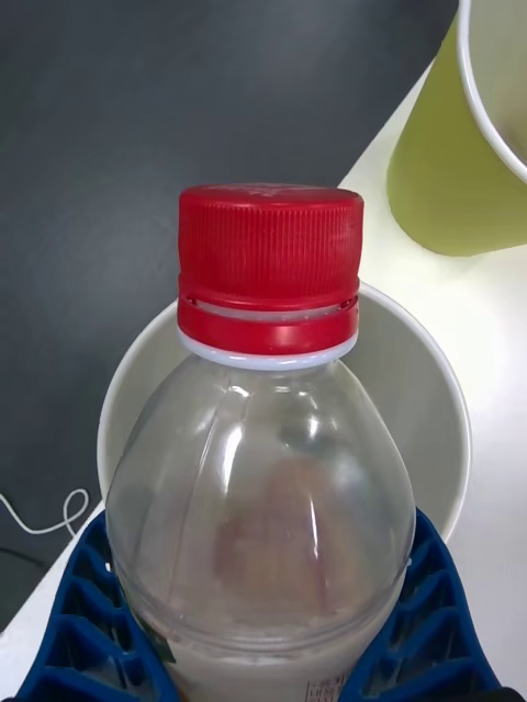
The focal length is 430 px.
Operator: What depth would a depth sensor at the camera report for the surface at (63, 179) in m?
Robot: Measured from the camera, the surface at (63, 179) is 1.24 metres away.
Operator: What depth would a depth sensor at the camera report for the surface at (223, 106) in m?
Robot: Measured from the camera, the surface at (223, 106) is 1.22 metres away.
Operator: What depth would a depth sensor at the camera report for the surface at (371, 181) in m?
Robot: Measured from the camera, the surface at (371, 181) is 0.46 metres away.
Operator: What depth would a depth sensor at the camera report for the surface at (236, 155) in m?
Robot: Measured from the camera, the surface at (236, 155) is 1.22 metres away.
